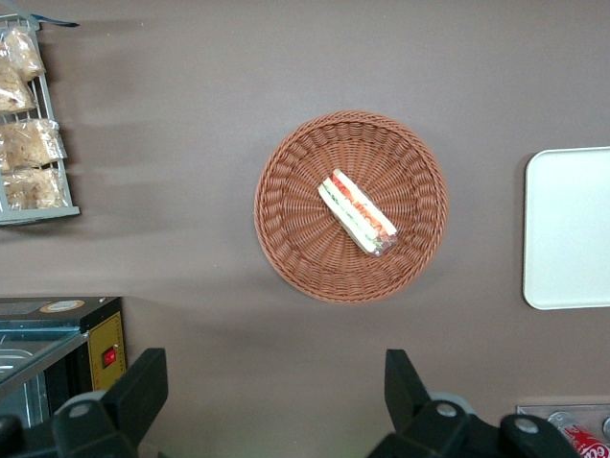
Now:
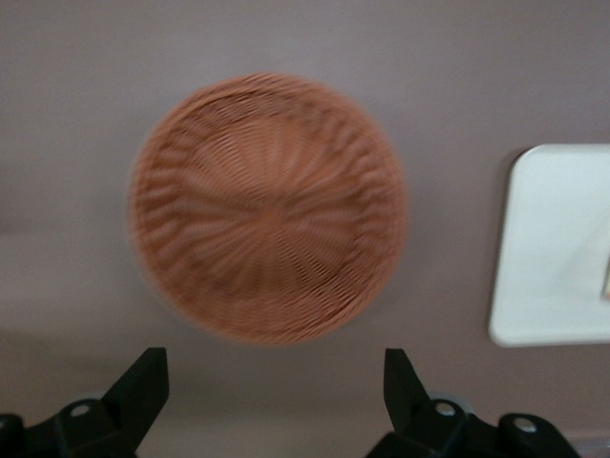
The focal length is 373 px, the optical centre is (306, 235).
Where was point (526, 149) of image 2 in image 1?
[535, 153]
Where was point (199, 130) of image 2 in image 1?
[300, 151]
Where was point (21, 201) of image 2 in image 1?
[177, 206]
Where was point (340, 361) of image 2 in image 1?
[402, 326]
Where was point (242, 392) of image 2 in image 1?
[326, 352]
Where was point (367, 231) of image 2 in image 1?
[419, 218]
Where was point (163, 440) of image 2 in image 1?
[264, 394]
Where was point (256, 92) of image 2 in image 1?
[339, 124]
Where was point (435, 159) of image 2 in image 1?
[467, 165]
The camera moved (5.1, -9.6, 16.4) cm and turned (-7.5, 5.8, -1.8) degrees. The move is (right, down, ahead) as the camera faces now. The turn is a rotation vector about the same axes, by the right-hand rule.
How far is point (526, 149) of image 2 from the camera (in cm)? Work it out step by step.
Match in image 1: (535, 153)
Lens distortion: small
Without the rotation = (535, 153) rotated by (7.5, -5.8, 1.8) degrees = (496, 113)
Shift in y = 113 - 149 = -36 px
Pixels from centre = 113 - 235 = -122 px
Depth = (focal length · move down - pixels from centre · move ahead) / shift = (373 · (-9.6) - (-122) · 16.4) / (-36) = (-3580.8 - (-2000.8)) / (-36) = -1580 / (-36) = 43.9 cm
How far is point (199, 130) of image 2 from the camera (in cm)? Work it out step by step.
Match in image 1: (300, 151)
Lens distortion: small
Without the rotation = (300, 151) rotated by (7.5, -5.8, 1.8) degrees = (265, 96)
Shift in x = 265 - 199 = 66 px
Pixels from centre = 265 - 306 = -41 px
Depth = (focal length · move right - pixels from centre · move ahead) / shift = (373 · 5.1 - (-41) · 16.4) / 66 = (1902.3 - (-672.4)) / 66 = 2574.7 / 66 = 39.0 cm
